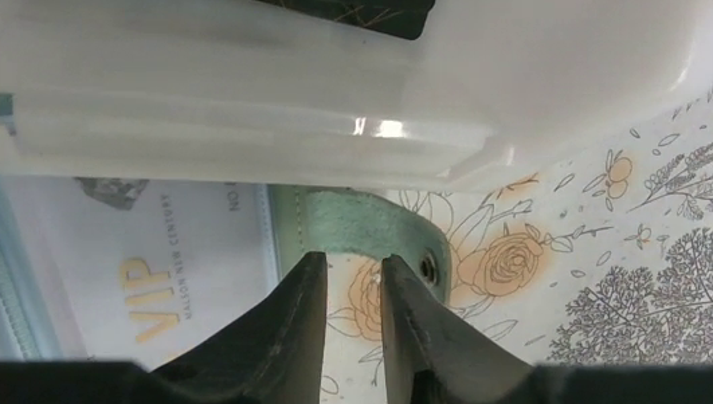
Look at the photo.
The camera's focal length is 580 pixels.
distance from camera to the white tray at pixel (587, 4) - 107 mm
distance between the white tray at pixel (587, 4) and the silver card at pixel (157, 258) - 114 mm
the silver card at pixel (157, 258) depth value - 147 mm
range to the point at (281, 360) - 81 mm
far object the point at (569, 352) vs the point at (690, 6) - the point at (569, 352)
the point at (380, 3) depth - 144 mm
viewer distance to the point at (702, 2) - 88 mm
